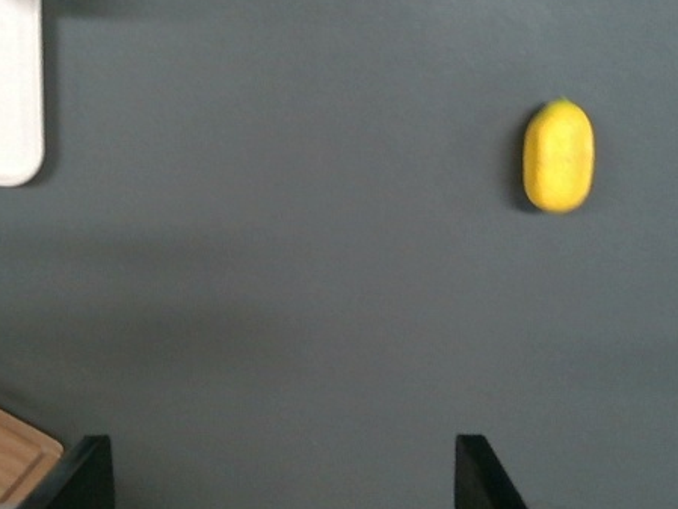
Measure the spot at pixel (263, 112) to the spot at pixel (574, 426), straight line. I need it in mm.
Around 402mm.
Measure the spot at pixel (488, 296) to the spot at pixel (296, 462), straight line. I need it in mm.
Around 240mm.
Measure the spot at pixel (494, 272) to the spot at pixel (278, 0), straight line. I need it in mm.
Around 287mm.
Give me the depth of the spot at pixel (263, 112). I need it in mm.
Around 470mm.
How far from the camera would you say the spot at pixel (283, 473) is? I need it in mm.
Around 560mm.
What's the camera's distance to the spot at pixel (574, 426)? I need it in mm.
Around 551mm.
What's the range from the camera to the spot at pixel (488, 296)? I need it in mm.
Around 515mm.
